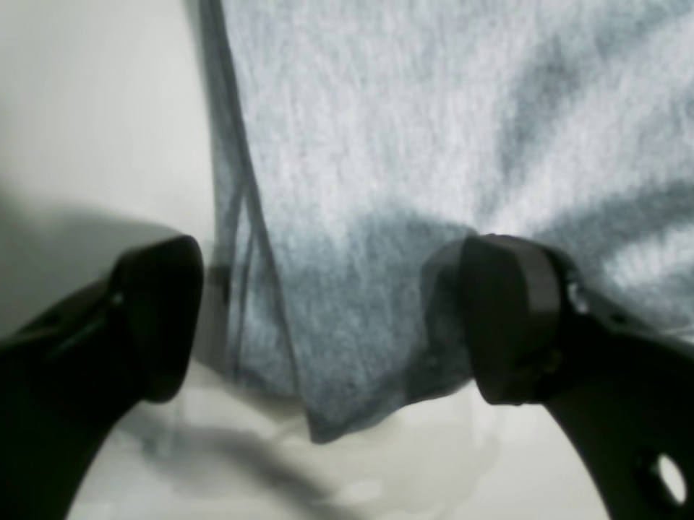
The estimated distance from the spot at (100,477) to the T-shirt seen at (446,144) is 161 mm.
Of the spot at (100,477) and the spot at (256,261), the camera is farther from the spot at (100,477).
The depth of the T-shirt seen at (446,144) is 112 mm.
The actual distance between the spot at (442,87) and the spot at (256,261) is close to 71 mm.
